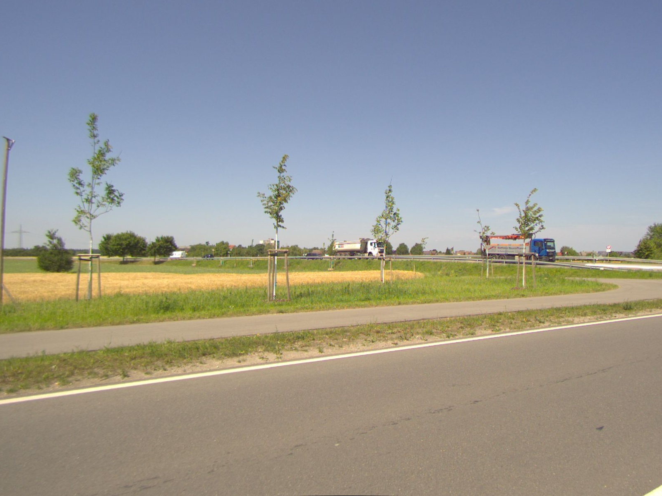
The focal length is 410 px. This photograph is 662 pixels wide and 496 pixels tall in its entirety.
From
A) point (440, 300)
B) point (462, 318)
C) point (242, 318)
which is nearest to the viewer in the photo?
point (462, 318)

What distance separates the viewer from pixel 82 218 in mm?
15605

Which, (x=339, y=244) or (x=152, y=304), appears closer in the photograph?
(x=152, y=304)

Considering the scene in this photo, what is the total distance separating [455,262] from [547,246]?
10990mm

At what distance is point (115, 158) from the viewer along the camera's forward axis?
16.1 metres

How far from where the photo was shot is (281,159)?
46.5 ft

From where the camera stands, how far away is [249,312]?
36.6ft

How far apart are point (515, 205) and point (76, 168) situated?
63.2 feet

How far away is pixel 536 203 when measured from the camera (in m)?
19.2

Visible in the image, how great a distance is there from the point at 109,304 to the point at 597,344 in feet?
37.4

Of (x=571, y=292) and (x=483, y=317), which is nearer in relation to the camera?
(x=483, y=317)

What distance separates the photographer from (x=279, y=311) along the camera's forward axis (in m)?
11.5

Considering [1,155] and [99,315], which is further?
[1,155]

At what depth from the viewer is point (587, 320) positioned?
861 centimetres

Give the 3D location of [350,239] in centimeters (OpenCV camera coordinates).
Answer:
(359, -144, 7348)

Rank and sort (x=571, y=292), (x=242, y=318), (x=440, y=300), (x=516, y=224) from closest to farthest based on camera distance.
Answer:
(x=242, y=318) < (x=440, y=300) < (x=571, y=292) < (x=516, y=224)

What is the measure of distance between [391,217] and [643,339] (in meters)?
18.4

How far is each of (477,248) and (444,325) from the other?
50.6 metres

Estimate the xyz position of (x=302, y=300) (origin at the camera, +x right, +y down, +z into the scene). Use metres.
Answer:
(-0.89, 1.62, 13.09)

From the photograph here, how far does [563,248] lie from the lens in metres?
55.2

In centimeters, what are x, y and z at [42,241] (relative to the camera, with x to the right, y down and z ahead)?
(-4384, -101, 6423)

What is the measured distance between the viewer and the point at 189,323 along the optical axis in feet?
30.7

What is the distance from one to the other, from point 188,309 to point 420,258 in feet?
155
